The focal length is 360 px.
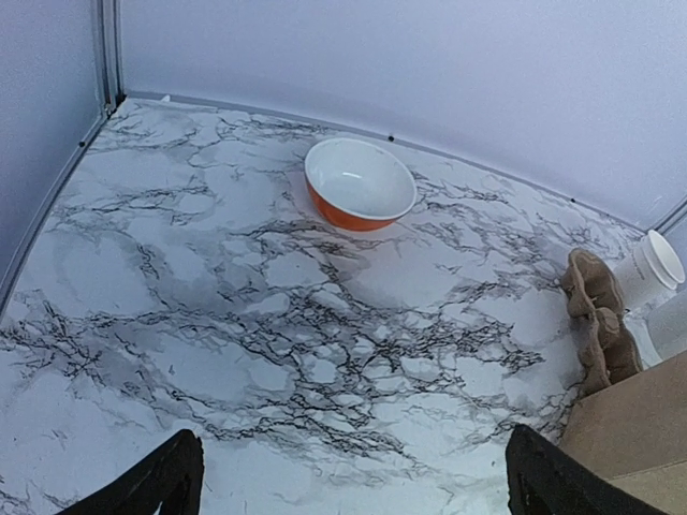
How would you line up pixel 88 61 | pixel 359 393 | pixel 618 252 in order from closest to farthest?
pixel 359 393
pixel 88 61
pixel 618 252

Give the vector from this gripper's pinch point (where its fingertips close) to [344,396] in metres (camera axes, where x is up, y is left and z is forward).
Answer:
(-0.054, 0.006, 0.187)

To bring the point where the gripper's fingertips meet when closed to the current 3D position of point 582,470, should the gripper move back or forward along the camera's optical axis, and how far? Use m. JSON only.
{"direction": "back", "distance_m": 0.031}

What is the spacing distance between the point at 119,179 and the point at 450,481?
437mm

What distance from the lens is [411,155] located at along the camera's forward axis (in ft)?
1.64

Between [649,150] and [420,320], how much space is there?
0.62m

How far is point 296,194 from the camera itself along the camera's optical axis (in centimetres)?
38.9

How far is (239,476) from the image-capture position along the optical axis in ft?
0.73

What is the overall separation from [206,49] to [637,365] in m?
0.70

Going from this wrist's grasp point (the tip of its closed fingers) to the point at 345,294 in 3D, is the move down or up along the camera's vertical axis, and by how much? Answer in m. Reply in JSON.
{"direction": "up", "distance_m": 0.025}

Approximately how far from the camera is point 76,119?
0.36 meters

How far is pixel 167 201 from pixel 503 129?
1.631 feet

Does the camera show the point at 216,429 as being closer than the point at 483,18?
Yes

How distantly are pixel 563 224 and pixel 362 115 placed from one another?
37.7cm

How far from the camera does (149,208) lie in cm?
32.2

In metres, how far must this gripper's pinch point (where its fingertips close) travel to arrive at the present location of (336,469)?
0.18

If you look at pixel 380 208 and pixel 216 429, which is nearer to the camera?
pixel 216 429

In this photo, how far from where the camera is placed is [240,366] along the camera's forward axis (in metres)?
0.27

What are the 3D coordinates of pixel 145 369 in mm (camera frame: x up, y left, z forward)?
(-81, 159, 242)

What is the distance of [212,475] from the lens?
215 millimetres

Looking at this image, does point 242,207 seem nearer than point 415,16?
Yes

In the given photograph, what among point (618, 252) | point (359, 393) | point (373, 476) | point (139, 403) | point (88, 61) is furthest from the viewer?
point (618, 252)

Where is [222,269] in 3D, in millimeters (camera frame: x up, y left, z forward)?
(-5, 114, 312)

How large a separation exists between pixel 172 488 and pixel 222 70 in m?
0.50

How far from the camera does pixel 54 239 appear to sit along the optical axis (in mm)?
269

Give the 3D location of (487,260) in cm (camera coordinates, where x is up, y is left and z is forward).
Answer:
(0.5, -16.9, 42.4)

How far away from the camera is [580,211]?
59.2 centimetres
